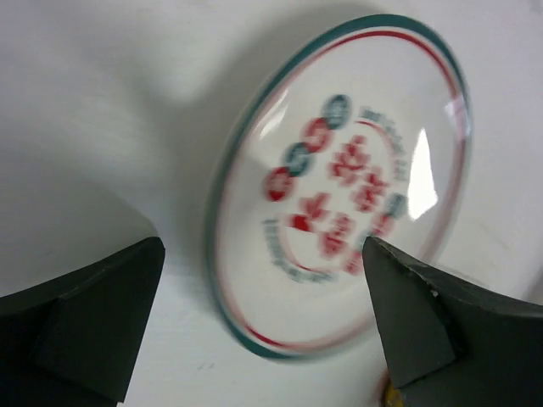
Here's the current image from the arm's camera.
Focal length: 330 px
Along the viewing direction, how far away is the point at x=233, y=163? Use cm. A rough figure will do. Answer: 16
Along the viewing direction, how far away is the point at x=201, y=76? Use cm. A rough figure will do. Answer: 13
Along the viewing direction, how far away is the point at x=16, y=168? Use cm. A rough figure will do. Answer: 11
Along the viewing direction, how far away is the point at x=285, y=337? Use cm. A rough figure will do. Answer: 24
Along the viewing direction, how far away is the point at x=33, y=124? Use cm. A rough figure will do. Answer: 11
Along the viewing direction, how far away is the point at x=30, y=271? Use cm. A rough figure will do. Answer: 13
